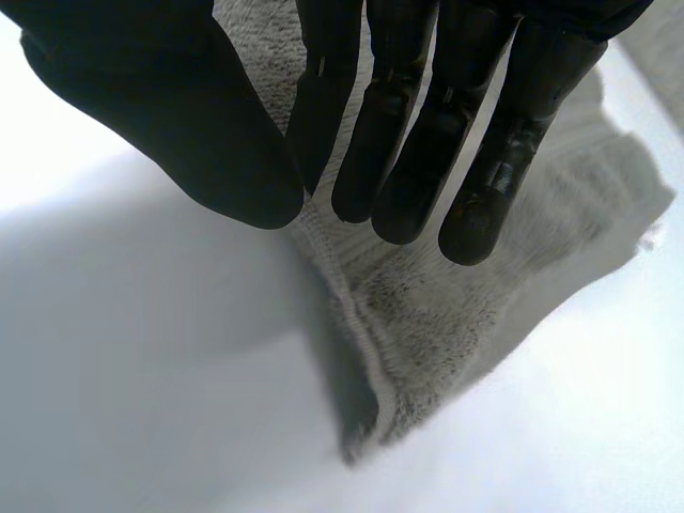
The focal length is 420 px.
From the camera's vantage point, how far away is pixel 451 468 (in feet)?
0.564

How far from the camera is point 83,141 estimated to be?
0.149m

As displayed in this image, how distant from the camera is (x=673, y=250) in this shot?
332 millimetres

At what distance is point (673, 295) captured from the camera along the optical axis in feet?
0.978

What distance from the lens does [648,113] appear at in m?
0.497

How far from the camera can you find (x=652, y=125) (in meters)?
0.484

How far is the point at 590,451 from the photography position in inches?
8.19

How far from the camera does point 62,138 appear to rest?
0.146 meters
